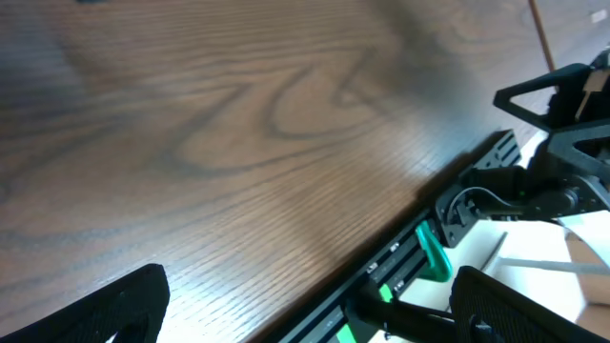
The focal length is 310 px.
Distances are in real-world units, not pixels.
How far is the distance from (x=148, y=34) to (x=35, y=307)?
20.3 cm

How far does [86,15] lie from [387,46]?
12.93 inches

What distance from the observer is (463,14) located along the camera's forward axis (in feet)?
1.757

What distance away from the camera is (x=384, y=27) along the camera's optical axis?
409 millimetres

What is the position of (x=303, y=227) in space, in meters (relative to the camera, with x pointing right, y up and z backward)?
(-0.004, -0.054, -0.303)

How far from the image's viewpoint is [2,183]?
0.609ft

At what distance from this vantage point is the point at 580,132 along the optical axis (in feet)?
0.683

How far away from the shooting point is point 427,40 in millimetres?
463

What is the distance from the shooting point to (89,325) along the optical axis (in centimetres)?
6.3

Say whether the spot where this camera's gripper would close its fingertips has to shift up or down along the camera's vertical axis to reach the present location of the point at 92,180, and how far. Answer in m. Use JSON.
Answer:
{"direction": "up", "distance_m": 0.028}

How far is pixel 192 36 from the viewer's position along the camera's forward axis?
0.857 feet

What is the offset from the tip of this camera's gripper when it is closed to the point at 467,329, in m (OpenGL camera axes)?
(0.046, -0.010, 0.009)

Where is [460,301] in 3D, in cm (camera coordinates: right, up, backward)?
(4.5, -3.8, -9.0)

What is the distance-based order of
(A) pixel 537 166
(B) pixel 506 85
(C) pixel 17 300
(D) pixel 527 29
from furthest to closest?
(D) pixel 527 29
(B) pixel 506 85
(A) pixel 537 166
(C) pixel 17 300

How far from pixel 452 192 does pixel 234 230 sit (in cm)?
28.6

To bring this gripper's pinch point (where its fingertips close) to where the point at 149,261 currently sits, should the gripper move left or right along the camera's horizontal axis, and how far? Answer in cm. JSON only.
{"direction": "left", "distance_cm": 11.5}

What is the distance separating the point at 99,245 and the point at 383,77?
347mm

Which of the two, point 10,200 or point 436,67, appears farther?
point 436,67

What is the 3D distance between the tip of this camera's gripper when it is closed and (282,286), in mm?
202

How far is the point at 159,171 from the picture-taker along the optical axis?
9.28 inches

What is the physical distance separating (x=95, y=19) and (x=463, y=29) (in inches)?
21.28

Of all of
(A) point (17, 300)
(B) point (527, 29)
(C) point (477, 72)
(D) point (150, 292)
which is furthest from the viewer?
(B) point (527, 29)

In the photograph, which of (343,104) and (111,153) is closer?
(111,153)

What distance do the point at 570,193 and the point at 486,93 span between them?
290 millimetres

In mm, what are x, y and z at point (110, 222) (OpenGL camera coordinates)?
(-138, -35, -214)

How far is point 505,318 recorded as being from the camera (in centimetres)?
7.0

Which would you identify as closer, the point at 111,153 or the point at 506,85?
the point at 111,153
